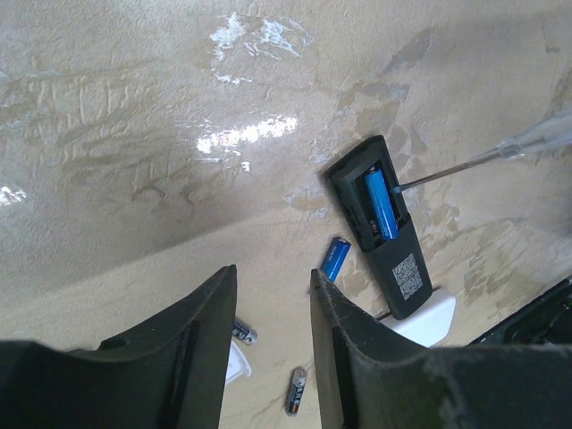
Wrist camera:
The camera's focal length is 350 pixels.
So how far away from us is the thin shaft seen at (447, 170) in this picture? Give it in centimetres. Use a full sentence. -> The thin shaft seen at (447, 170) lies at roughly 23.9 centimetres from the camera.
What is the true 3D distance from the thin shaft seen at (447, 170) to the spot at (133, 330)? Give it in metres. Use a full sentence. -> From the thin shaft seen at (447, 170) to the spot at (133, 330) it is 0.221 metres.
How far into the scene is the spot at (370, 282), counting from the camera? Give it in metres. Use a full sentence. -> The range from the camera to the spot at (370, 282) is 0.253 metres.
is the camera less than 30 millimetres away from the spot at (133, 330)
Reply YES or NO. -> NO
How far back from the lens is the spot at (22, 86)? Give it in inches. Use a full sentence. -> Looking through the camera, the spot at (22, 86) is about 4.4 inches away.
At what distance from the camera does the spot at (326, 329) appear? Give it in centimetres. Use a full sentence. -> In camera coordinates, the spot at (326, 329) has a depth of 8.6 centimetres.
